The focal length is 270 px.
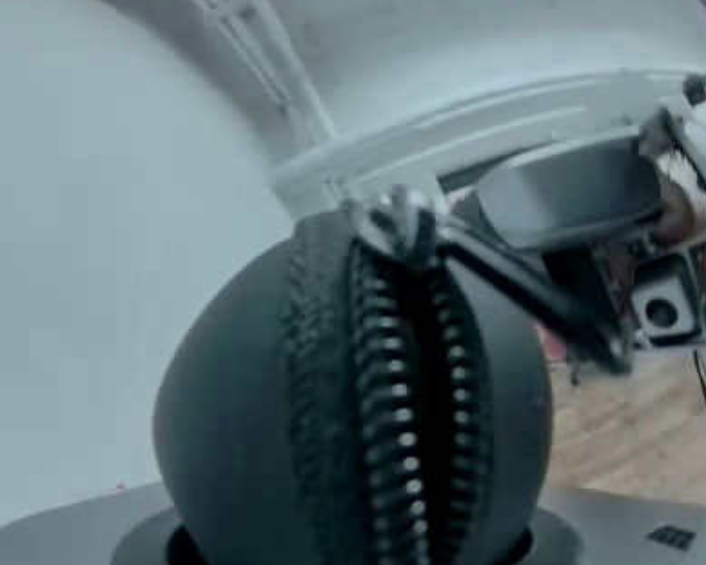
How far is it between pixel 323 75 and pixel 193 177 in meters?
1.775

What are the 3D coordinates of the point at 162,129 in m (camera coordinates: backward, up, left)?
(-0.873, 0.600, 0.704)

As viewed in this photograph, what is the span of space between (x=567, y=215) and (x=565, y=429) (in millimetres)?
1744

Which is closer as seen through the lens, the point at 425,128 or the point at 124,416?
the point at 124,416

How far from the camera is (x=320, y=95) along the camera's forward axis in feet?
6.874

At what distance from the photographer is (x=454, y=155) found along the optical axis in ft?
7.359

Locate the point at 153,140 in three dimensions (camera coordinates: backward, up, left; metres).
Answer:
(-0.799, 0.515, 0.679)

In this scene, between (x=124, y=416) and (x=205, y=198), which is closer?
(x=124, y=416)

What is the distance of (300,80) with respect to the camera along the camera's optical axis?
71.80 inches

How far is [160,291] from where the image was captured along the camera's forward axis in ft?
2.024

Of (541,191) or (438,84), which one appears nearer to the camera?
(541,191)

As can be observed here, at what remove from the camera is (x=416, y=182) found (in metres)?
2.242

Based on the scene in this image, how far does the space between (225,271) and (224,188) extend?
1.620 feet

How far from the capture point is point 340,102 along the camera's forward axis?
2.090 metres

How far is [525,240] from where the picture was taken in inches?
3.65

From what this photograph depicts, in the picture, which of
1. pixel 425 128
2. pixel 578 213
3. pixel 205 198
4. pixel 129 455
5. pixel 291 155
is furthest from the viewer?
pixel 291 155

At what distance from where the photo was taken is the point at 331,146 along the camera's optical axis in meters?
1.792

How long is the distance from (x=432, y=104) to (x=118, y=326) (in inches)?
81.35

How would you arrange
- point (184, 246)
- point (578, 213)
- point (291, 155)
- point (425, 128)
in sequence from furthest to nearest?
point (291, 155) → point (425, 128) → point (184, 246) → point (578, 213)

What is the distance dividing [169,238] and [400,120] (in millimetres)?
1610

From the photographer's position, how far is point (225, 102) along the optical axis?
1.666m

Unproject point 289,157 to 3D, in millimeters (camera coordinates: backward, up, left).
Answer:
(-2182, 1037, 512)

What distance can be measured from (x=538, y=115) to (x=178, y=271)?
289.7 cm
